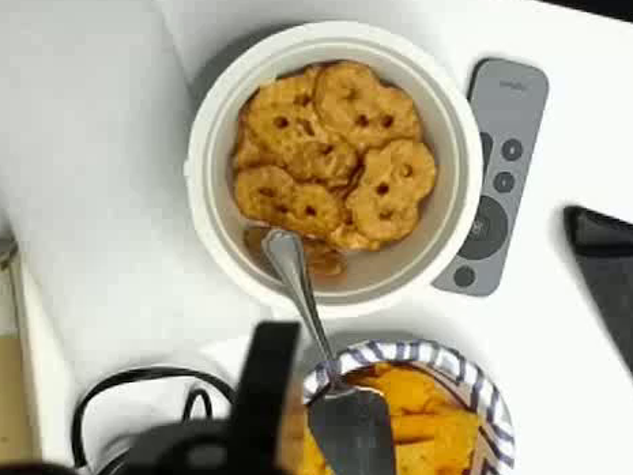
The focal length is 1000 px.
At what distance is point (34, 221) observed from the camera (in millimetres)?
550

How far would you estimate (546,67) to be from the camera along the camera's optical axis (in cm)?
57.4

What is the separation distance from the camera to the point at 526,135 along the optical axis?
57.3cm

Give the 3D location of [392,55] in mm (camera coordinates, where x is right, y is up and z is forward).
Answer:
(40, 95, 517)

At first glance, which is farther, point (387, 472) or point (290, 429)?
point (387, 472)

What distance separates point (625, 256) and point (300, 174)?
0.672ft

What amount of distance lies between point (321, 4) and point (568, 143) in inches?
6.56

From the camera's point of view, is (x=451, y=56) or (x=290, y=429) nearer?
(x=290, y=429)

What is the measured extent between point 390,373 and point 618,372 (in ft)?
0.513

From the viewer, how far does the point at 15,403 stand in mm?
568

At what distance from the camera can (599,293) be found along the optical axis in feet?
1.957

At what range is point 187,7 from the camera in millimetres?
542

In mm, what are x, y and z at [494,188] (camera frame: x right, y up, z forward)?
(104, 28, 575)

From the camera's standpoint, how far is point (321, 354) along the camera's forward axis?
585 mm

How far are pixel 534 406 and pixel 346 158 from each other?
0.675 ft

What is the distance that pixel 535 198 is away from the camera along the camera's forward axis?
589mm

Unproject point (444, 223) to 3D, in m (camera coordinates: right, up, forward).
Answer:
(0.070, 0.007, 0.537)

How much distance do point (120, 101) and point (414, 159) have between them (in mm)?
161

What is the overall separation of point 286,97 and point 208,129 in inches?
1.83

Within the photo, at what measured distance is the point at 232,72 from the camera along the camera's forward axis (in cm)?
50.8
